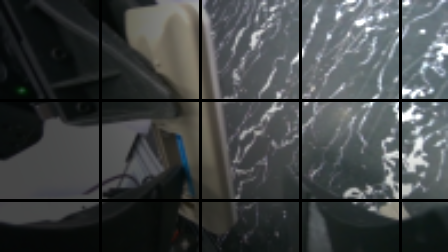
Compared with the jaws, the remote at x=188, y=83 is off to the left.
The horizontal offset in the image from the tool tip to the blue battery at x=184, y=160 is 1.0in to the left.
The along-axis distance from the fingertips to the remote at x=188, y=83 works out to 0.4in.
